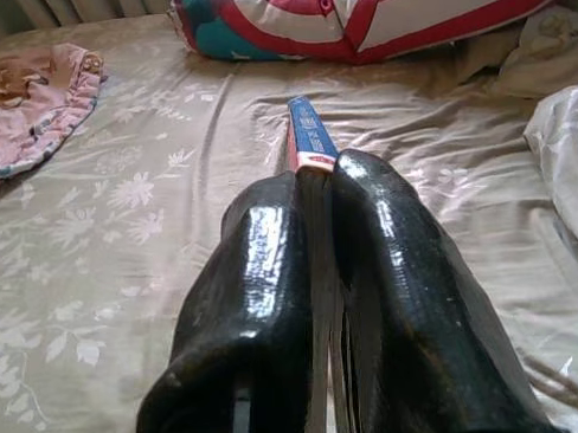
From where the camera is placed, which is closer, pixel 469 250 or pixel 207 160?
pixel 469 250

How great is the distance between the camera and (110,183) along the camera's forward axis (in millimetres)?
794

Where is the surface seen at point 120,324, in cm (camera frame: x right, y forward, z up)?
(-19.5, 55.8, -12.4)

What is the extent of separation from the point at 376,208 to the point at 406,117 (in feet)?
2.409

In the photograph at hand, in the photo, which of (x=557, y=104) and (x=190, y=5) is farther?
(x=190, y=5)

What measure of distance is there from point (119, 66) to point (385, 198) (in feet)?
4.052

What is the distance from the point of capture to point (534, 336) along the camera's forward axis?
1.425 ft

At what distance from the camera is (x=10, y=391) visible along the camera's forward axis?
51.9cm

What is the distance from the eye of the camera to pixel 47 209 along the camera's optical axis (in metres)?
0.771

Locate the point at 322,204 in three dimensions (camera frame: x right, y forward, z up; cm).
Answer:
(0.7, 9.3, 0.3)

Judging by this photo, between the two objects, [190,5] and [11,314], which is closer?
[11,314]

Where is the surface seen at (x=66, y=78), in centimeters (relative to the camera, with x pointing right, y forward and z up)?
(-51.0, 108.5, 31.8)

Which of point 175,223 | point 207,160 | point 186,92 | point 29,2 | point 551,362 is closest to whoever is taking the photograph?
point 551,362

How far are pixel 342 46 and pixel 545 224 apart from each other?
1.750 ft

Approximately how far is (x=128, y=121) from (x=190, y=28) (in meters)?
0.272

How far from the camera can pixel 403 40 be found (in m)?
0.831

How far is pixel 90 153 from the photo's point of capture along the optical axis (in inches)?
34.61

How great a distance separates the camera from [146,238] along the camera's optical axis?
0.672 metres

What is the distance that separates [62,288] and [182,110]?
440mm

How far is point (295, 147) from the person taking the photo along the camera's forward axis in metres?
0.107

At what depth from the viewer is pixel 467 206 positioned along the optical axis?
0.592 m

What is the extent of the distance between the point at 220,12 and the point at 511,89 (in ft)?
1.986

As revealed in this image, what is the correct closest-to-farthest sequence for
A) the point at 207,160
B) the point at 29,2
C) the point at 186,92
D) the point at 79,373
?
the point at 79,373
the point at 207,160
the point at 186,92
the point at 29,2
